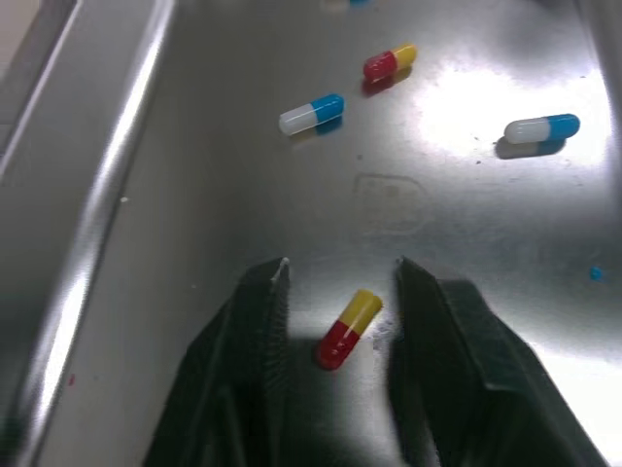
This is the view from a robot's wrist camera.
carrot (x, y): not visible
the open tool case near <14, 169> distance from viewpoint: not visible
the spot at <552, 253> distance from lens: 3.9in
pixel of the red-yellow capsule: <348, 328>
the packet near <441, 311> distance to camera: not found
